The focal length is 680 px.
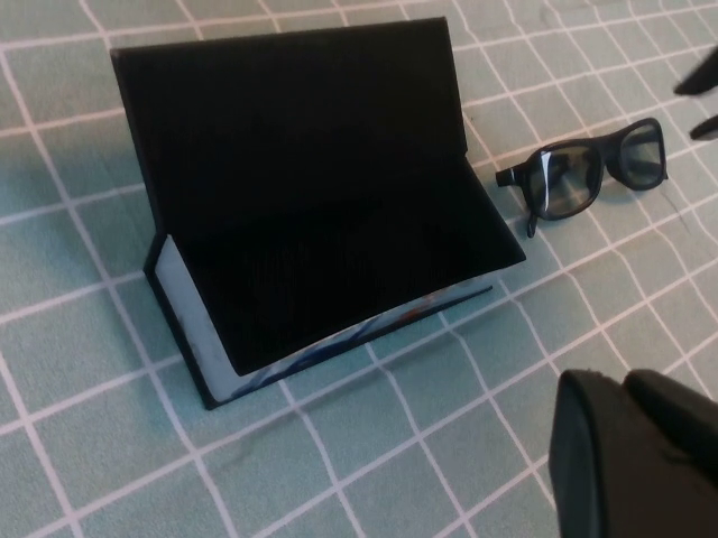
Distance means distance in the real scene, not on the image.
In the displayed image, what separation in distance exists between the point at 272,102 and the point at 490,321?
6.31 inches

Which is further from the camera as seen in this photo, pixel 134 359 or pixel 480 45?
pixel 480 45

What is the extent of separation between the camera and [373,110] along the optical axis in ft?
0.975

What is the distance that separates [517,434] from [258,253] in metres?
0.157

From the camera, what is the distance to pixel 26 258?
0.899 feet

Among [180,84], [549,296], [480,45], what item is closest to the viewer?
[180,84]

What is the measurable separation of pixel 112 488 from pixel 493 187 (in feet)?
0.843

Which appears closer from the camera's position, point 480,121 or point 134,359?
point 134,359

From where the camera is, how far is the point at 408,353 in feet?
1.061

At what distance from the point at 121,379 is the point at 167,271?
4.6cm

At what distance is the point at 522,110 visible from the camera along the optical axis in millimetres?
434

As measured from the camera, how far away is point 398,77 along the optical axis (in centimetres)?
30.5

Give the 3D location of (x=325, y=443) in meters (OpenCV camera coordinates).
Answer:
(-0.012, 0.070, 0.288)

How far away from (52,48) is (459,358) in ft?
0.797

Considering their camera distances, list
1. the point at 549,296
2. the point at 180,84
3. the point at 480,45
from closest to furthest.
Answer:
the point at 180,84
the point at 549,296
the point at 480,45

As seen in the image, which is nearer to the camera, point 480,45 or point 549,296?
point 549,296

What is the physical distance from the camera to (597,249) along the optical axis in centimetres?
40.5

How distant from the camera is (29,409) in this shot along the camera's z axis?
0.251 m

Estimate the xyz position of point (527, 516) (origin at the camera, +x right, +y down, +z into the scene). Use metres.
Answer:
(0.079, 0.108, 0.310)

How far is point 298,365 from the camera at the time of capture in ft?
0.946

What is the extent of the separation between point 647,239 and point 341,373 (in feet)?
0.771

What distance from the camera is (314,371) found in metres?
0.300

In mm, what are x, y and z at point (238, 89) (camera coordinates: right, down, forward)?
(-45, -73, 262)
